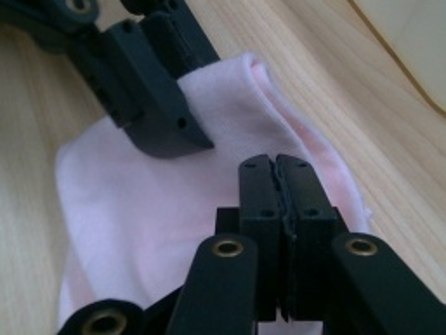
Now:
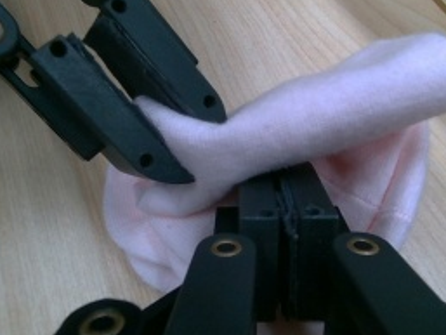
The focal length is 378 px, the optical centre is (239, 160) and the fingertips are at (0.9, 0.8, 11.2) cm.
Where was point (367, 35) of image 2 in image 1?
[341, 93]
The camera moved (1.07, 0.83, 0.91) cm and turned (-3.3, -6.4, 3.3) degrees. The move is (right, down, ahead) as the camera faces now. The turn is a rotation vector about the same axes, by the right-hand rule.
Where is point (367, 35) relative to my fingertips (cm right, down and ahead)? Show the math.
Same point in image 1: (341, 93)
Lens distortion: small
With the camera's turn undone = (341, 93) rotated by (3.3, 6.4, -3.3) degrees = (385, 60)
Shift in y = 60 - 35 = 25 px
Pixels from centre = 60 - 160 = -100 px
Depth = (focal length * move down - pixels from centre * move ahead) / shift = (378 * 0.83 - (-100) * 0.91) / 25 = (313.74 - (-91)) / 25 = 404.74 / 25 = 16.2 cm
Right of the camera = (x - centre x) * depth / focal length = (367 - 239) * 16.2 / 378 = 5.5 cm
Down from the camera = (y - centre y) * depth / focal length = (35 - 160) * 16.2 / 378 = -5.4 cm
From the fingertips = (right, down, depth) - fingertips = (5.5, -5.4, 16.2) - (0.9, 0.8, 11.2) = (4.6, -6.2, 5.0) cm
Would closing now pinch that exact spot? no
